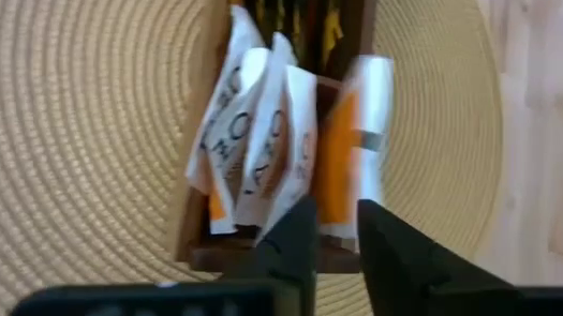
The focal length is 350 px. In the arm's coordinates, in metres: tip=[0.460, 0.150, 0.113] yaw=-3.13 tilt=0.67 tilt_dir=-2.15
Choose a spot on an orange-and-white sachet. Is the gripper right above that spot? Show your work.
Orange-and-white sachet: pixel (347, 149)
Spot straight below the gripper: (327, 213)
Error right in the image: about 0.005 m
Error up in the image: about 0.022 m
Image right, in the arm's axes = (cos(yaw), sin(yaw)) = (cos(-3.13), sin(-3.13)) = (-1.000, -0.012)
Image up, in the arm's axes = (-sin(yaw), cos(yaw)) = (0.012, -1.000)
Move = error right * image right + error up * image up = 0.005 * (-1.000, -0.012) + 0.022 * (0.012, -1.000) = (-0.005, -0.022) m
Goal = tip + move = (0.460, 0.150) + (-0.005, -0.022) = (0.455, 0.128) m
Length of the move = sqrt((-0.005)^2 + (-0.022)^2) = 0.023 m
Lined up (within 0.02 m)? 0.023 >= 0.02, so no
